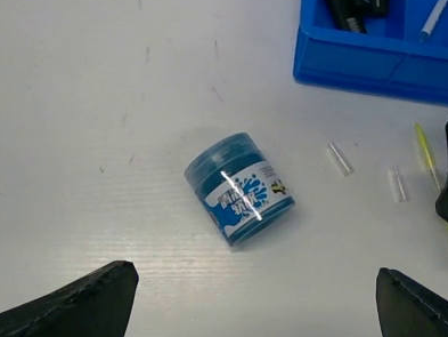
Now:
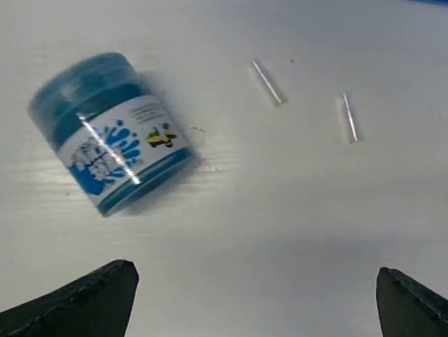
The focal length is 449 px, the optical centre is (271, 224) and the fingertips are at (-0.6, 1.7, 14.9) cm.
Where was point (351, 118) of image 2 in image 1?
[400, 184]
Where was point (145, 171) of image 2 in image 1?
[265, 211]
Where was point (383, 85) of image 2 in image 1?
[422, 161]
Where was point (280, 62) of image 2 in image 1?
[348, 145]
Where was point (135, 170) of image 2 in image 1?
[259, 210]
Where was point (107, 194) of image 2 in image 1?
[239, 227]
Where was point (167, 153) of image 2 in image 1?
[281, 199]
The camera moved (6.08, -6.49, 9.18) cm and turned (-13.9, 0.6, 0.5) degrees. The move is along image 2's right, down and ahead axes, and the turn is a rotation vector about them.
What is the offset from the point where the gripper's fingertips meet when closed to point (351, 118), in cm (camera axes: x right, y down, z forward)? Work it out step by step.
In image 1: (400, 184)
Lens distortion: small
With the camera's turn undone = (400, 184) rotated by (13.9, -0.6, -0.5) degrees = (401, 69)
Disparity in x = 401 − 351 = 50 px
Pixels from centre = 401 − 271 = 130 px
Depth = (focal length × move right − pixels from centre × move ahead) ÷ disparity = (449 × 6.08 − 130 × 9.18) ÷ 50 = (2729.92 − 1193.4) ÷ 50 = 1536.52 ÷ 50 = 30.7 cm
Right of the camera = (x − centre x) × depth ÷ focal length = (351 − 271) × 30.7 ÷ 449 = 5.5 cm
Down from the camera = (y − centre y) × depth ÷ focal length = (118 − 224) × 30.7 ÷ 449 = -7.2 cm
From the fingertips = (right, down, depth) − fingertips = (5.5, -7.2, 30.7) − (-0.6, 1.7, 14.9) = (6.1, -8.9, 15.8) cm
Between the fingers? no
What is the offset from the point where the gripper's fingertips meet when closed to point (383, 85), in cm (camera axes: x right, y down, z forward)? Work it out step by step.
In image 1: (422, 161)
Lens distortion: small
With the camera's turn undone = (422, 161) rotated by (13.9, -0.6, -0.5) degrees = (426, 43)
Disparity in x = 426 − 383 = 43 px
Pixels from centre = 426 − 271 = 155 px
Depth = (focal length × move right − pixels from centre × move ahead) ÷ disparity = (449 × 6.08 − 155 × 9.18) ÷ 43 = (2729.92 − 1422.9) ÷ 43 = 1307.02 ÷ 43 = 30.4 cm
Right of the camera = (x − centre x) × depth ÷ focal length = (383 − 271) × 30.4 ÷ 449 = 7.6 cm
Down from the camera = (y − centre y) × depth ÷ focal length = (85 − 224) × 30.4 ÷ 449 = -9.4 cm
From the fingertips = (right, down, depth) − fingertips = (7.6, -9.4, 30.4) − (-0.6, 1.7, 14.9) = (8.2, -11.1, 15.5) cm
Between the fingers? no
